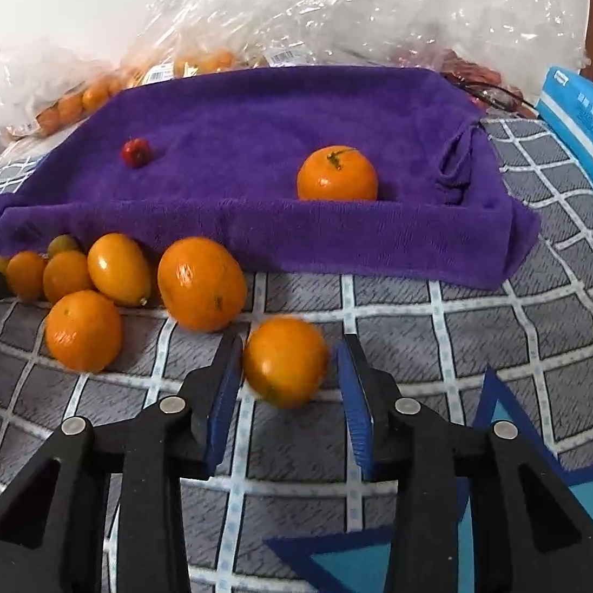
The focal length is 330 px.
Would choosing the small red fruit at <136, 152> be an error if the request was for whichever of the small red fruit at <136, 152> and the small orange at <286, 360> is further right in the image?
yes

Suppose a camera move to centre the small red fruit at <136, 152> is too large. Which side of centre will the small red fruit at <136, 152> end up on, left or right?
right

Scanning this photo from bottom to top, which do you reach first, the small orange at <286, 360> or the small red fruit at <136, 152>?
the small orange

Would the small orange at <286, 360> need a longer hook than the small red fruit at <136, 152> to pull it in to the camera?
no

